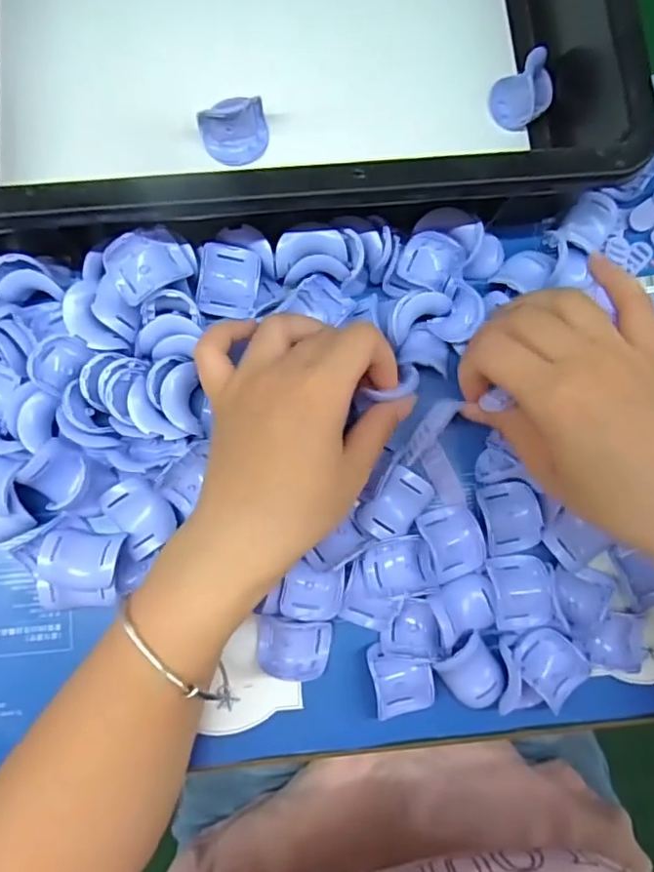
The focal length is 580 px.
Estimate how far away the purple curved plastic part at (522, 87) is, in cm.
34.0
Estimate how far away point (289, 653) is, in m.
0.29
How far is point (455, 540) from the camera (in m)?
0.30
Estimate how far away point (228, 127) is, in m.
0.31
